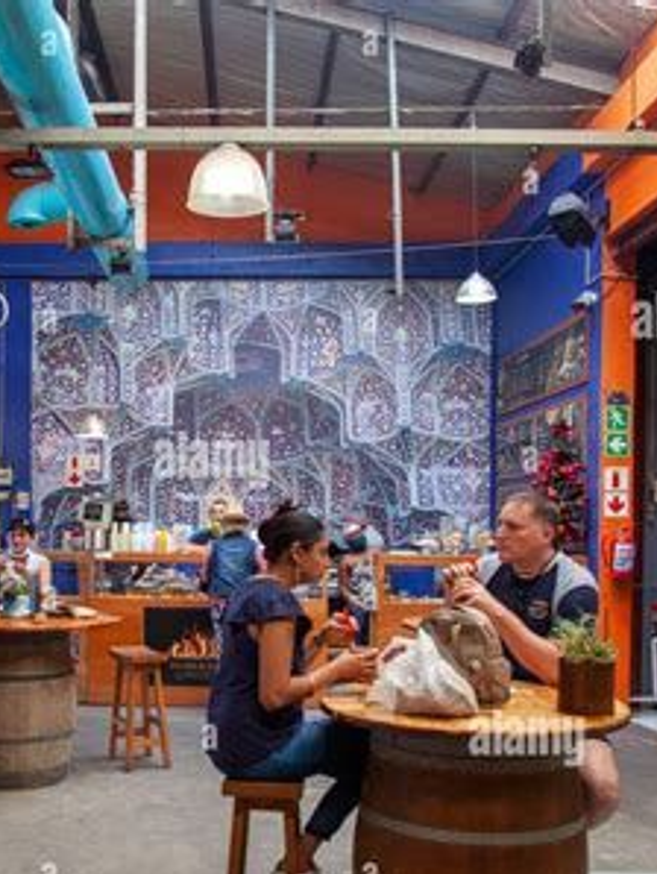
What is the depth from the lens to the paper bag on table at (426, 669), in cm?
256.6
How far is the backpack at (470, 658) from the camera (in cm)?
270.9
